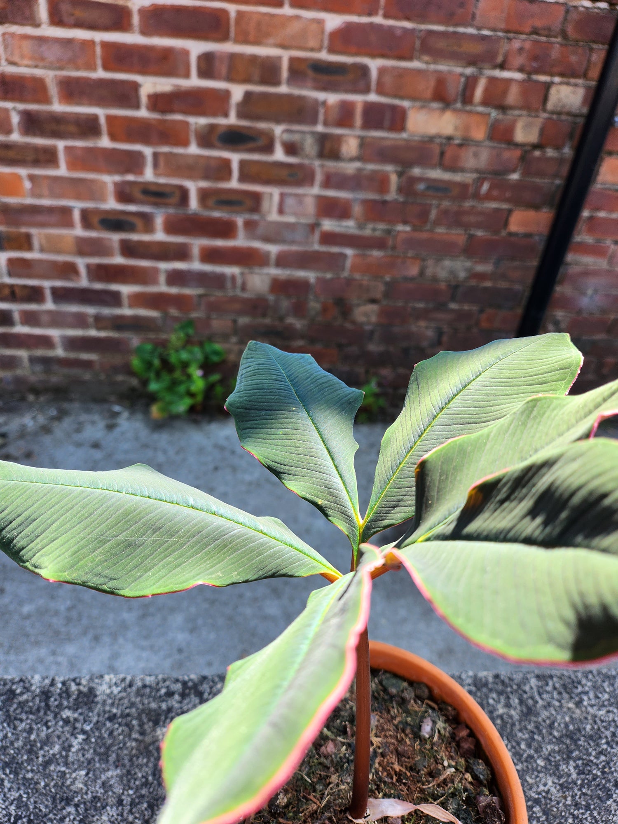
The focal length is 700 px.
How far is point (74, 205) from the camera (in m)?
1.913
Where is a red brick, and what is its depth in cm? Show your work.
Position in the image: (278, 30)
Opposite edges: (234, 25), (323, 35)
Apparent size = √((323 − 234)² + (35 − 25)²) = 90 px
True size ≈ 21.5 cm
Distance = focal length × true size / apparent size = 700 × 21.5 / 90 = 167.2 cm
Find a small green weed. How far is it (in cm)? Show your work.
Position in the image: (179, 371)
Opposite edges: (136, 375), (218, 372)
Apparent size = √((218 − 136)² + (375 − 372)²) = 82 px
True size ≈ 24.8 cm
Distance = focal length × true size / apparent size = 700 × 24.8 / 82 = 211.7 cm
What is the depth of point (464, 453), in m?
0.787
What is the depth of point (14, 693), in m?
1.266
